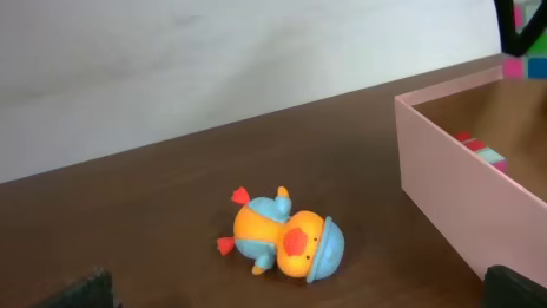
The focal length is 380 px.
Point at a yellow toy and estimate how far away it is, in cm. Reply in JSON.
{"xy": [297, 240], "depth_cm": 29.1}
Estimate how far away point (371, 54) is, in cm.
61.4
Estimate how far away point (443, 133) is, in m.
0.274
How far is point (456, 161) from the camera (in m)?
0.266
